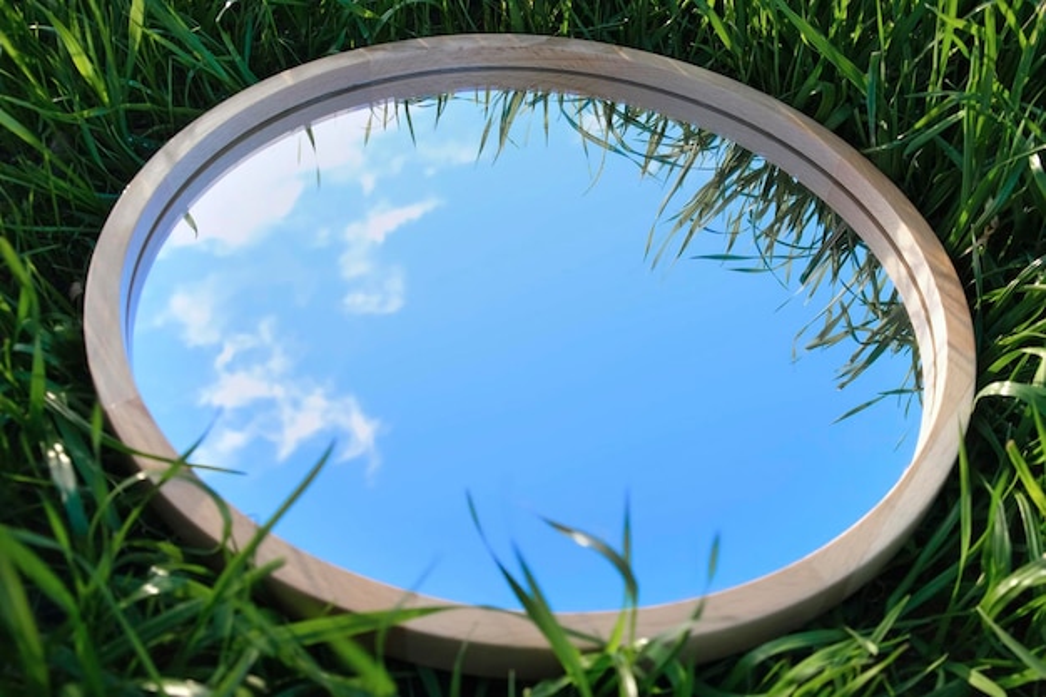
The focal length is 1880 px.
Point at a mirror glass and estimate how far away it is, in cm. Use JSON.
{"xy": [527, 346], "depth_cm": 103.6}
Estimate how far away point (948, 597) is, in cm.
96.9
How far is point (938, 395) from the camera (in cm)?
101.1
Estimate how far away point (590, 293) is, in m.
1.064
